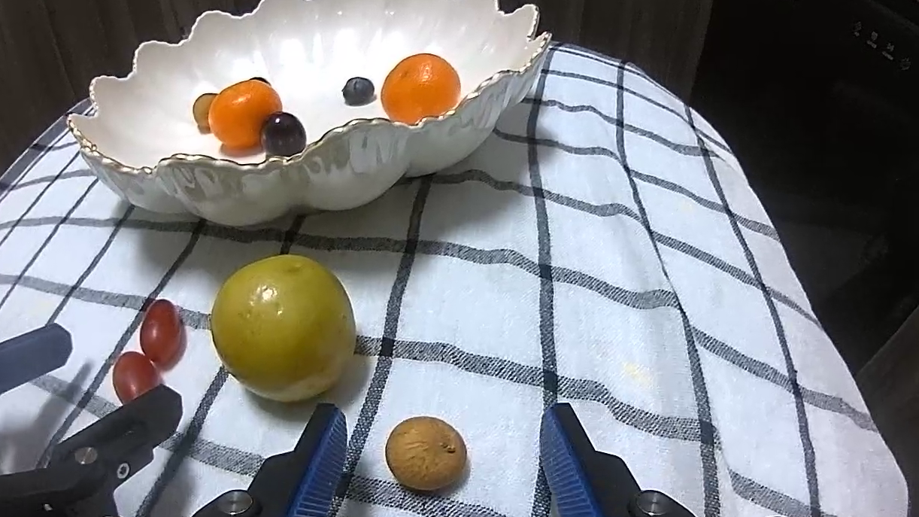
Which of the two gets the smaller horizontal pixel coordinate, the small brown round fruit at [426, 451] or the dark purple grape at [283, 138]?
a: the small brown round fruit
b: the dark purple grape
=> b
With a horizontal ruler's zero at the left edge of the photo, which has the larger reading, the green-yellow fruit at [283, 332] or the small brown round fruit at [426, 451]?
a: the green-yellow fruit
b: the small brown round fruit
=> b
If you read the image row by row starting at the bottom edge, which of the dark purple grape at [283, 138] or the green-yellow fruit at [283, 332] comes up first?
a: the dark purple grape
b: the green-yellow fruit
=> b
If the length of the green-yellow fruit at [283, 332] is found by multiplying the length of the small brown round fruit at [426, 451] by some factor, would a factor smaller than 1 be wrong?
a: no
b: yes
=> b
From one position equally far from both, which of the small brown round fruit at [426, 451] or the green-yellow fruit at [283, 332] would only fit entirely in the frame at a wider zoom?
a: the green-yellow fruit
b: the small brown round fruit
=> a
Should the photographer's focus distance for the small brown round fruit at [426, 451] be set farther or nearer compared with that for the dark purple grape at [283, 138]?
a: nearer
b: farther
=> a
